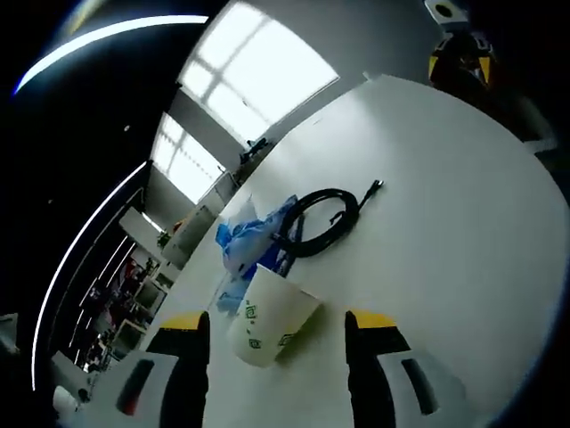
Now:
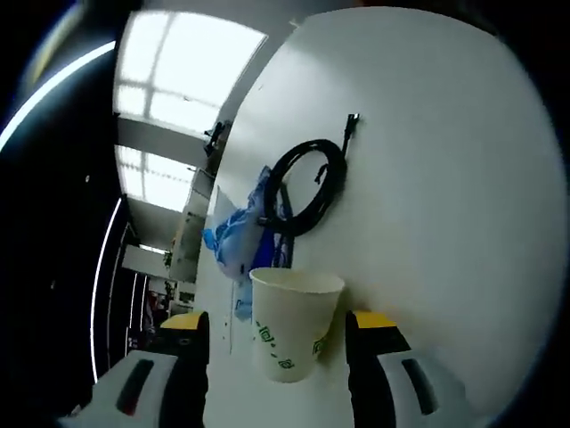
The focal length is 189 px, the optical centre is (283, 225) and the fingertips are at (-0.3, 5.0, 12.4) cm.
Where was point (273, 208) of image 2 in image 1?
[288, 230]
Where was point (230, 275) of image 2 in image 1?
[228, 269]
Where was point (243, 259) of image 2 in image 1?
[246, 259]
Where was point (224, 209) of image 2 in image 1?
[247, 214]
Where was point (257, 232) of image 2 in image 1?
[267, 243]
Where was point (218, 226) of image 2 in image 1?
[238, 225]
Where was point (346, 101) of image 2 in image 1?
[384, 163]
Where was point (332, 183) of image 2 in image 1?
[341, 227]
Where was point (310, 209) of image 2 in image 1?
[317, 241]
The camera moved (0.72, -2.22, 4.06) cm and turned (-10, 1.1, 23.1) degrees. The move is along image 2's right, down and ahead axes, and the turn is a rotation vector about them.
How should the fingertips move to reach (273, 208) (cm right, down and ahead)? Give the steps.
Match in image 1: (288, 230)
Lens distortion: small
With the camera's turn undone = (288, 230) rotated by (10, -1.1, -23.1) degrees = (279, 196)
Parallax in y = 196 - 208 = -12 px
Pixels from centre = 196 - 225 = -29 px
Depth = (focal length · move down - pixels from centre · move ahead) / parallax = (189 · (-2.22) - (-29) · 4.06) / (-12) = (-419.58 - (-117.74)) / (-12) = -301.84 / (-12) = 25.2 cm
Right of the camera = (x - centre x) · depth / focal length = (273 - 283) · 25.2 / 189 = -1.3 cm
Down from the camera = (y - centre y) · depth / focal length = (208 - 225) · 25.2 / 189 = -2.3 cm
Offset = (right, down, depth) - fingertips = (-1.3, -2.3, 25.2) - (-0.3, 5.0, 12.4) = (-1.0, -7.3, 12.8) cm
Between the fingers? no
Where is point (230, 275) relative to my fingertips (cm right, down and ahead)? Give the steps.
Match in image 1: (228, 269)
Lens distortion: small
With the camera's turn undone = (228, 269) rotated by (10, -1.1, -23.1) degrees = (241, 254)
Parallax in y = 254 - 275 = -21 px
Pixels from centre = 254 - 225 = 29 px
Depth = (focal length · move down - pixels from centre · move ahead) / parallax = (189 · (-2.22) - 29 · 4.06) / (-21) = (-419.58 - 117.74) / (-21) = -537.32 / (-21) = 25.6 cm
Right of the camera ≈ -7.6 cm
Down from the camera ≈ 7.2 cm
Offset = (right, down, depth) - fingertips = (-7.6, 7.2, 25.6) - (-0.3, 5.0, 12.4) = (-7.3, 2.2, 13.2) cm
Between the fingers? no
